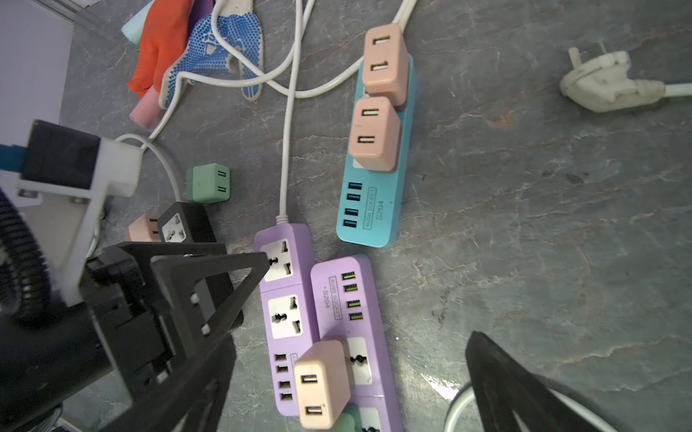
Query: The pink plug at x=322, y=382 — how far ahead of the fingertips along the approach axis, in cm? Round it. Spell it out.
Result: three centimetres
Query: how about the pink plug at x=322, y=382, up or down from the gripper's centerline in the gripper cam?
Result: down
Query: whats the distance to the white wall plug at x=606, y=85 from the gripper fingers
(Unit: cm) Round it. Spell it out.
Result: twenty-two centimetres
